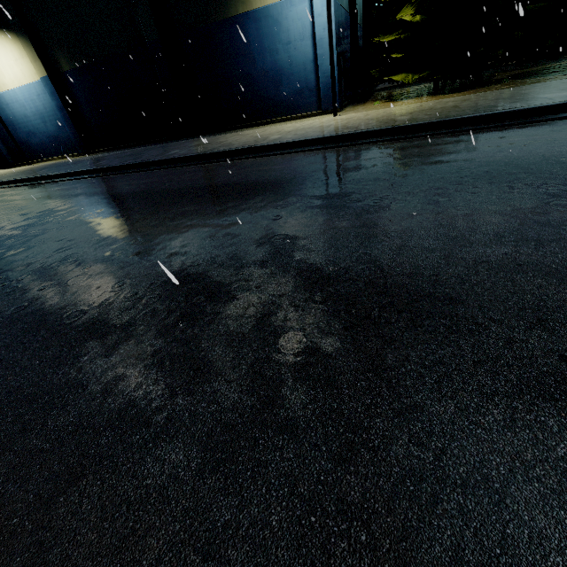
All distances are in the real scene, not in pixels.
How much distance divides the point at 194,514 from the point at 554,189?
5139mm

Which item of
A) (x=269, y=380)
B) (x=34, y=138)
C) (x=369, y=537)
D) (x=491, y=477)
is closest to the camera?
(x=369, y=537)

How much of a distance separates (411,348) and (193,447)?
5.14ft

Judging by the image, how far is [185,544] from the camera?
1322 mm

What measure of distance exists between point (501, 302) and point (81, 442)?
125 inches

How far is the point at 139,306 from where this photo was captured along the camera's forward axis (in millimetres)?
3086

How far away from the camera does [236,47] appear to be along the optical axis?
1598 cm

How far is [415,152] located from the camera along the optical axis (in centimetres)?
634

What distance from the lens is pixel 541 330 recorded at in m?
1.95

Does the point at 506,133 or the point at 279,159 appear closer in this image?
the point at 506,133

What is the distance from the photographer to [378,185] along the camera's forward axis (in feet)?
16.3

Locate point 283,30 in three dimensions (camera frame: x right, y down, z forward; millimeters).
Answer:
(-23, -13306, 14914)

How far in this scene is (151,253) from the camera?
4215mm

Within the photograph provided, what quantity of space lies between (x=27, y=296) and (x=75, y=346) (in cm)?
184

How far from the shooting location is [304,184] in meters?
5.79

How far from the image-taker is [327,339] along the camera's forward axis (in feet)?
7.27

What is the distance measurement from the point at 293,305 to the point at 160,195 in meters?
6.08

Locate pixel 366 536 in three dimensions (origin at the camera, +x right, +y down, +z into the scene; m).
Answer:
(0.36, 1.10, 1.24)

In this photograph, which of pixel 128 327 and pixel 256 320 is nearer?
pixel 256 320

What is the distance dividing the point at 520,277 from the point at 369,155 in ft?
17.7

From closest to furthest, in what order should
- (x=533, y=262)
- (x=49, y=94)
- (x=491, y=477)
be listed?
1. (x=491, y=477)
2. (x=533, y=262)
3. (x=49, y=94)

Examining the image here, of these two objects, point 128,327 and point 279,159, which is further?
point 279,159

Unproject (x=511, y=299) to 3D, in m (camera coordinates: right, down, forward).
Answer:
(1.79, 0.13, 2.23)
